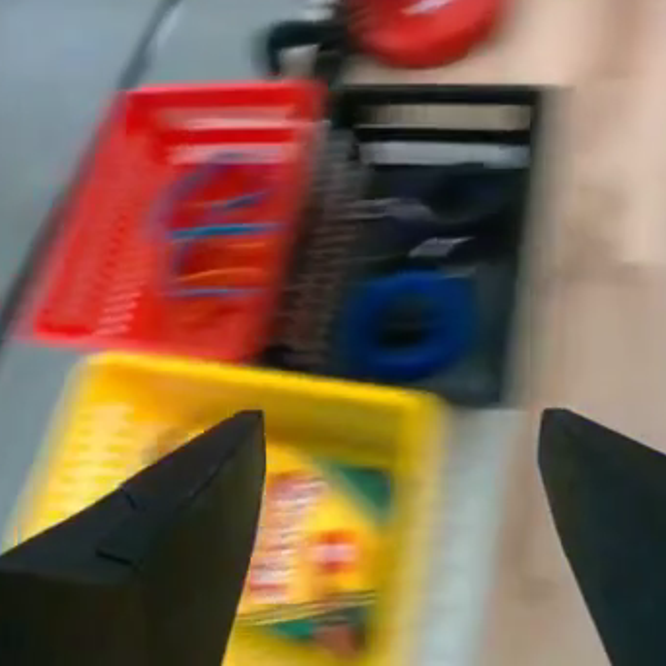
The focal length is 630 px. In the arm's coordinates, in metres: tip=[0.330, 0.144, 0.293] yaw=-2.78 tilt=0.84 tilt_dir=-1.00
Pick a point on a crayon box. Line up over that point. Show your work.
Crayon box: at (305, 546)
Where the gripper would land: (472, 549)
Gap right in the image ≈ -0.067 m
Gap up in the image ≈ 0.002 m
Image right, in the arm's axes = (cos(yaw), sin(yaw)) = (cos(-2.78), sin(-2.78)) = (-0.935, -0.354)
Image up, in the arm's axes = (-sin(yaw), cos(yaw)) = (0.354, -0.935)
Move = gap right × image right + gap up × image up = -0.067 × (-0.935, -0.354) + 0.002 × (0.354, -0.935) = (0.063, 0.022) m
New position = tip + move = (0.330, 0.144) + (0.063, 0.022) = (0.393, 0.166) m
Distance to move = √(0.063² + 0.022²) = 0.067 m
Lined up already (within 0.02 m)? 0.067 ≥ 0.02, so no
